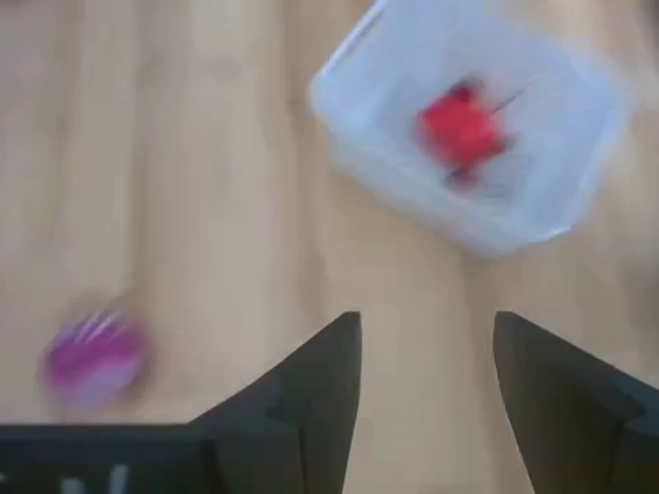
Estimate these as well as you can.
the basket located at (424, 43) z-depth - 38 centimetres
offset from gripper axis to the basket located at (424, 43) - Right by 2 centimetres, up by 9 centimetres
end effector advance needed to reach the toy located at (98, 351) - 13 centimetres
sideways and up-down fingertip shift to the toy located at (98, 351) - Left by 19 centimetres, down by 10 centimetres
